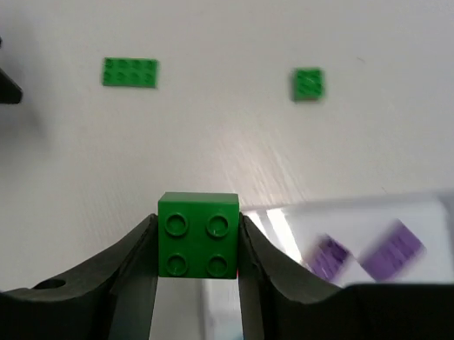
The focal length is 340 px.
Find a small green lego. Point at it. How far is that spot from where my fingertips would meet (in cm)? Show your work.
Where the fingertips would meet: pixel (199, 223), depth ≈ 14.9 cm
Small green lego: pixel (307, 79), depth ≈ 37.0 cm
Ahead = object depth - fingertip depth = 37.0 - 14.9 = 22.1 cm
Right of the fingertips ≈ 10.8 cm
Down from the fingertips ≈ -13.2 cm
Straight-line distance = √(ahead² + right² + down²) = √(22.1² + 10.8² + (-13.2)²) = 27.9 cm
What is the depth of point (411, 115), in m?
0.365
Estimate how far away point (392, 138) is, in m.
0.363
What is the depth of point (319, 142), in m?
0.365
